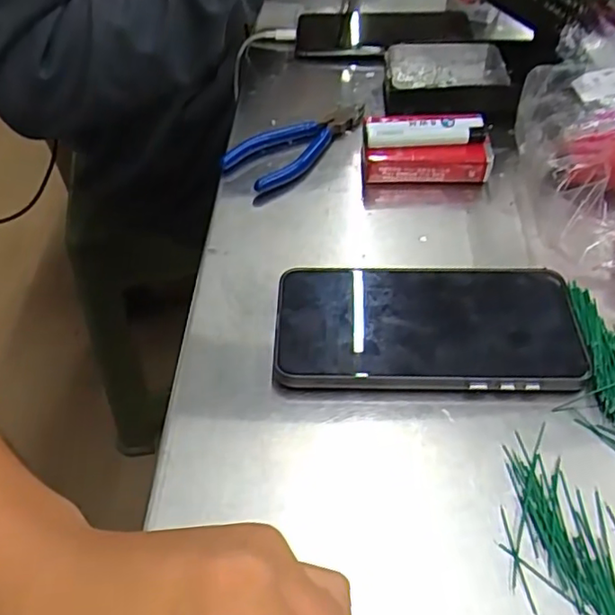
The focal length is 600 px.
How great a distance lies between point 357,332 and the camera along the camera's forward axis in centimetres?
32.1

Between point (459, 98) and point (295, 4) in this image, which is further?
point (295, 4)

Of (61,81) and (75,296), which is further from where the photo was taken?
(75,296)

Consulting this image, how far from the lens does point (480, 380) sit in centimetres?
30.2

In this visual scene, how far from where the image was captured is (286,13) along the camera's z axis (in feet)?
2.131

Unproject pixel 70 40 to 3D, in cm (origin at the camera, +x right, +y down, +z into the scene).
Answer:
(-17.4, -19.6, 44.0)

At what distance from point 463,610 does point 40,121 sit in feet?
1.482

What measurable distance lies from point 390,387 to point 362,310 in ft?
0.155

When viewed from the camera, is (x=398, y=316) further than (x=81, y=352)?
No

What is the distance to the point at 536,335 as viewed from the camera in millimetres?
316

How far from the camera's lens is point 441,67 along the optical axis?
0.502 meters

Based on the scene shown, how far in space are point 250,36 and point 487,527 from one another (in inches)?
17.85

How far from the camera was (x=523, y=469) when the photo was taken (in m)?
0.281

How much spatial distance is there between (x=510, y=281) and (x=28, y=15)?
0.384 meters

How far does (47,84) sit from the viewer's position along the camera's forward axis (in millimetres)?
450

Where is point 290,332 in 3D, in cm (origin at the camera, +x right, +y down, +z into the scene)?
(-0.9, 1.3, 32.5)

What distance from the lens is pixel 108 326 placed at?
1300 mm

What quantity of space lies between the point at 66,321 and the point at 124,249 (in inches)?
26.33

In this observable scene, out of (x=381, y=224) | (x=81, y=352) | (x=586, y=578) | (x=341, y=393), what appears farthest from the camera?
(x=81, y=352)

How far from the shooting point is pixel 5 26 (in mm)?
440

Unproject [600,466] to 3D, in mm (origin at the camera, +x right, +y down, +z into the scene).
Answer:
(138, 75, 283)

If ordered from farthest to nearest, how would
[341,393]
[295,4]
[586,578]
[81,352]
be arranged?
1. [81,352]
2. [295,4]
3. [341,393]
4. [586,578]

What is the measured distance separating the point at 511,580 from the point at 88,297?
1244 mm
